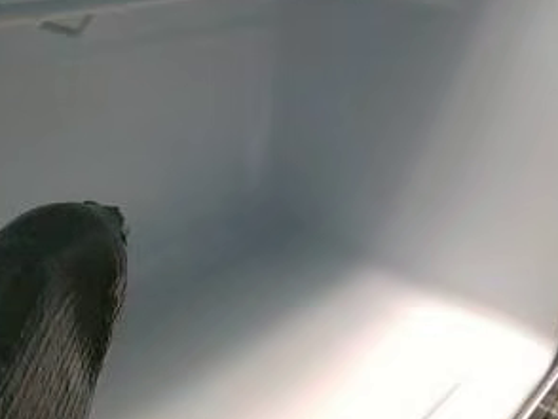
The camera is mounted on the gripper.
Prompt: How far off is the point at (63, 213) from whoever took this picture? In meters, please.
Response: 0.089 m.

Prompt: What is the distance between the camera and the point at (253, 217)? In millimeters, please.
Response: 454 mm.

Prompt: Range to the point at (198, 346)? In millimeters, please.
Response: 371 mm.

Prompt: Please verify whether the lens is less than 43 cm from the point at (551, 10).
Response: Yes.

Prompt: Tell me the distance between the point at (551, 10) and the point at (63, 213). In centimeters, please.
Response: 29.0 cm.

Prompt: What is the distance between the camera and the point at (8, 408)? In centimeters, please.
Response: 6.6 cm.

